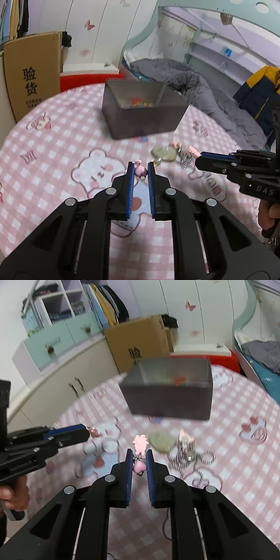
The distance between the lens and the surface at x=228, y=424 is 17.5cm.
The pale green pendant at x=161, y=442 has a depth from the camera of 18.7cm.
Behind the surface at x=102, y=446, at a greater camera distance, sits the surface at x=61, y=336, by 46.7cm.
The surface at x=109, y=403 sits deeper in the scene than the surface at x=207, y=413, by 11.6cm.
From the viewpoint of this photo, the surface at x=138, y=399 is 21.3cm away.
The distance from the pale green pendant at x=161, y=442 to the surface at x=102, y=446 is 9.8cm.
